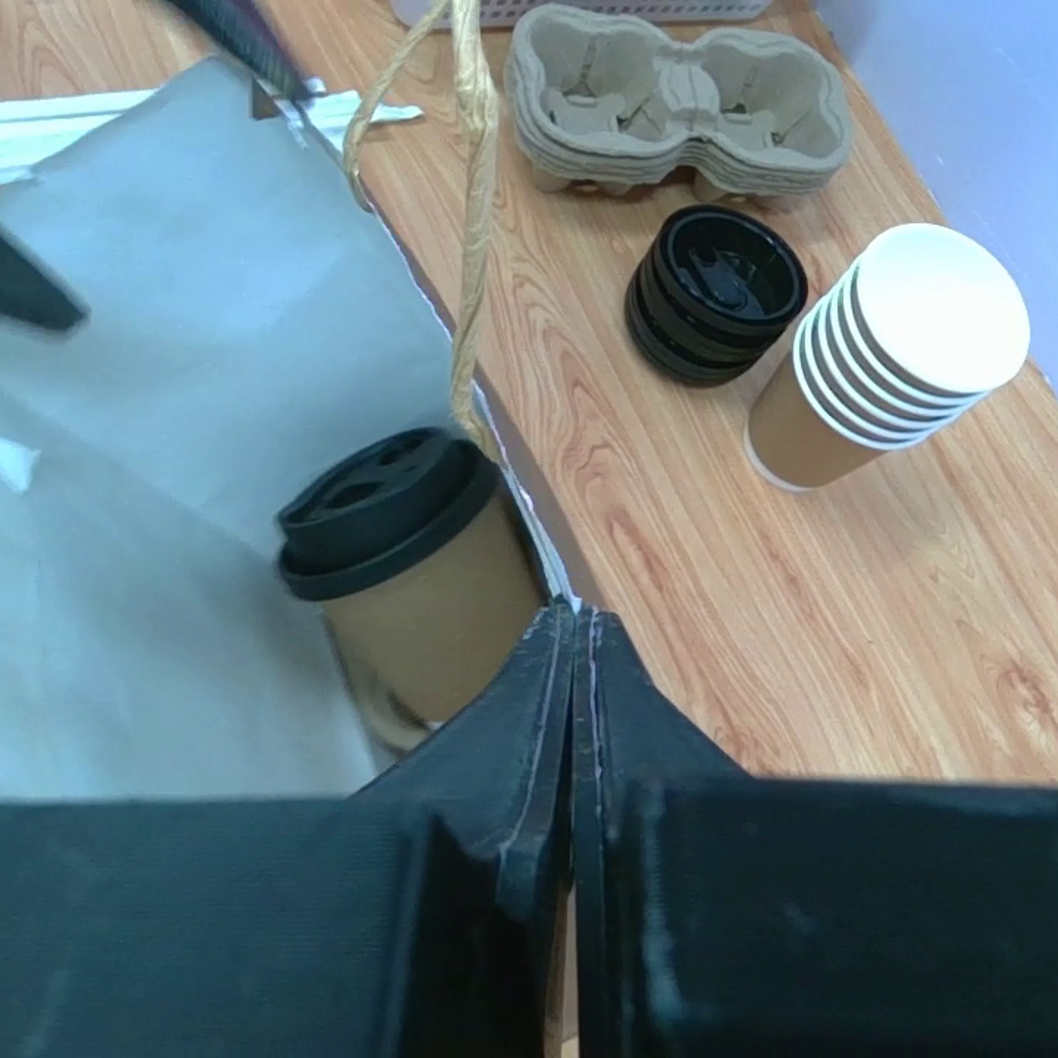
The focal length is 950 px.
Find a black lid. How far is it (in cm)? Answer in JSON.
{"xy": [397, 497], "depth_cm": 31.2}
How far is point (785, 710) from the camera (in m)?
0.515
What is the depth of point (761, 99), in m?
0.623
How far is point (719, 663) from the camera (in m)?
0.514
